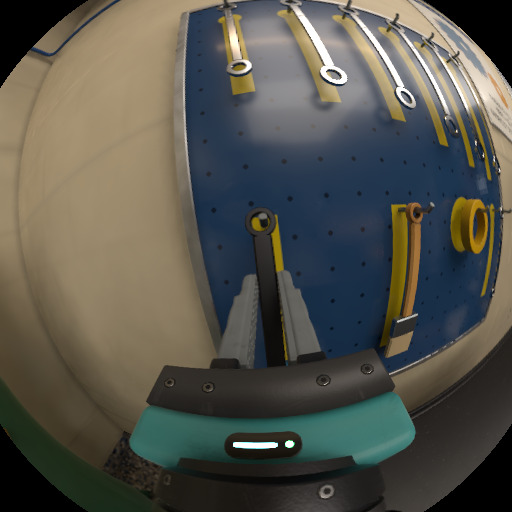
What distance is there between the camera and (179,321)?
0.984ft

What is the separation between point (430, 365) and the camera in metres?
0.30

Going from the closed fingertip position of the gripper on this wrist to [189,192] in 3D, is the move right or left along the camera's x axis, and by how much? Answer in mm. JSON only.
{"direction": "left", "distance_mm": 99}

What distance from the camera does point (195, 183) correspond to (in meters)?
0.23

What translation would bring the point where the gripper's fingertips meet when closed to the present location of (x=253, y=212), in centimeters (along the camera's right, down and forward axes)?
(-1.3, -6.4, 0.5)

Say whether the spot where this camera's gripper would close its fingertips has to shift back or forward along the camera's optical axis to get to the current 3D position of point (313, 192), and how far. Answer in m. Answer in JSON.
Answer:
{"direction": "forward", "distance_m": 0.054}

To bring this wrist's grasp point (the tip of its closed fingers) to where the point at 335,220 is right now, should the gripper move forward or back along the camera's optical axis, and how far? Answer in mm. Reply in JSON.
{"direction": "forward", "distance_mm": 59}

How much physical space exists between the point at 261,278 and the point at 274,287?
0.01m

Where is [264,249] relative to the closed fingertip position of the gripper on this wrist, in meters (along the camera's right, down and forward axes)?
(-0.003, -0.029, 0.000)

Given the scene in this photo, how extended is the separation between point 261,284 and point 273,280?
0.01 metres

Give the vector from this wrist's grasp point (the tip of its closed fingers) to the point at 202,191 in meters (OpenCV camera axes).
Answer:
(-0.082, -0.109, 0.062)

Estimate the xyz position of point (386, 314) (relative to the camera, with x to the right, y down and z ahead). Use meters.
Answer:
(0.224, 0.100, 0.251)

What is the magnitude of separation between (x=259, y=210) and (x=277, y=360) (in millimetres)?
143

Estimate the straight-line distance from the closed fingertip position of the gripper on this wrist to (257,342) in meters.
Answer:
0.16

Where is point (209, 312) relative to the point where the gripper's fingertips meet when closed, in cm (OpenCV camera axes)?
(-8.0, 6.2, 9.5)

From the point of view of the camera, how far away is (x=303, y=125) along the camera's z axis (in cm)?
20.0

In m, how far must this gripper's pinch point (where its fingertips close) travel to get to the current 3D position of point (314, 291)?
0.11

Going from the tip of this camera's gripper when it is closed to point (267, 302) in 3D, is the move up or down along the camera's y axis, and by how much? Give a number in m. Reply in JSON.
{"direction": "down", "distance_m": 0.019}

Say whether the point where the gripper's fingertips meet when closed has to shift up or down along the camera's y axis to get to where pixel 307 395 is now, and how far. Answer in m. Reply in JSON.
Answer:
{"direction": "down", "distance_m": 0.018}

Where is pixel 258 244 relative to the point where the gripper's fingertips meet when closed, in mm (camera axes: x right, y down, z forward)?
(-8, -33, 1)
